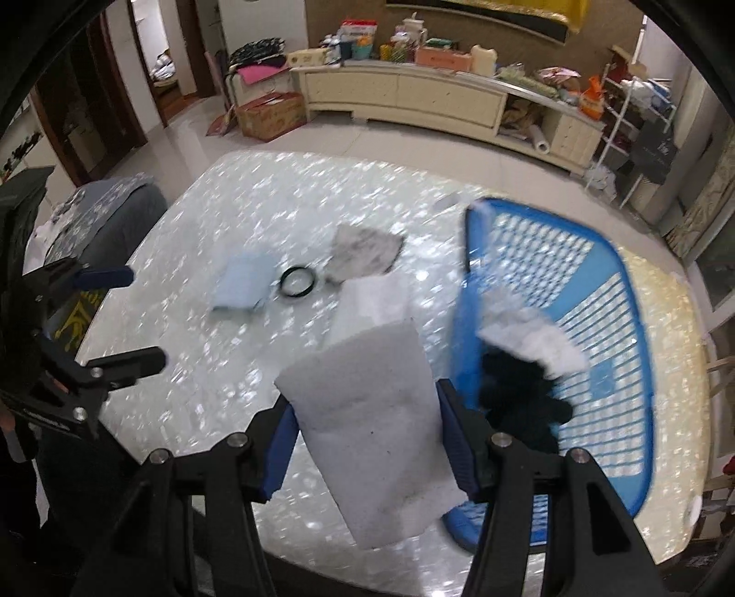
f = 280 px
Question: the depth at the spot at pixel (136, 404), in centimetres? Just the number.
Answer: 24.2

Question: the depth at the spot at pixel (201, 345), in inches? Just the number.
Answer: 11.1

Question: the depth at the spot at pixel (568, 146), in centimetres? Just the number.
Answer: 107.1

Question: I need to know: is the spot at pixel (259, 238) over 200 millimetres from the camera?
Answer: yes

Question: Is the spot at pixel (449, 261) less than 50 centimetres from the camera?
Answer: yes

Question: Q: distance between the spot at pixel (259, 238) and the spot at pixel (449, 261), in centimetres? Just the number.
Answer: 25.5

